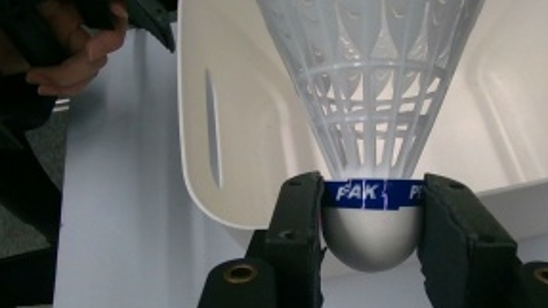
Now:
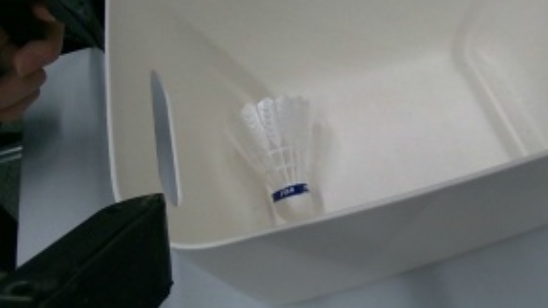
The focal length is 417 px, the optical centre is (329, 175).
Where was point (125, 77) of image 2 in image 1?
[191, 79]
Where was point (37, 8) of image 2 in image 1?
[113, 5]
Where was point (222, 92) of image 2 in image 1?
[257, 88]
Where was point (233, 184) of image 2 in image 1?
[261, 172]
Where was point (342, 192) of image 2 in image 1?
hidden
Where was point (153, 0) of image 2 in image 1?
[212, 8]
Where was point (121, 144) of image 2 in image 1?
[190, 138]
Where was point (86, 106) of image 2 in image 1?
[129, 84]
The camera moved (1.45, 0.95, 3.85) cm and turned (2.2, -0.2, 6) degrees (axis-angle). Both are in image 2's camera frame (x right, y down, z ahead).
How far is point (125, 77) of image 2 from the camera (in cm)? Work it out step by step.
In image 1: (191, 79)
Lens distortion: small
Without the rotation = (191, 79) rotated by (-2.2, 0.2, -6) degrees = (185, 110)
Shift in x = 185 − 125 = 60 px
Pixels from centre = 185 − 329 = -144 px
Depth = (focal length × move right − pixels from centre × move ahead) / shift = (417 × 1.45 − (-144) × 3.85) / 60 = (604.65 − (-554.4)) / 60 = 1159.05 / 60 = 19.3 cm
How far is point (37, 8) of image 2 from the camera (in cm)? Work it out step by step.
In image 1: (113, 5)
Lens distortion: small
Without the rotation = (113, 5) rotated by (-2.2, 0.2, -6) degrees = (102, 47)
Shift in x = 102 − 37 = 65 px
Pixels from centre = 102 − 329 = -227 px
Depth = (focal length × move right − pixels from centre × move ahead) / shift = (417 × 1.45 − (-227) × 3.85) / 65 = (604.65 − (-873.95)) / 65 = 1478.6 / 65 = 22.7 cm
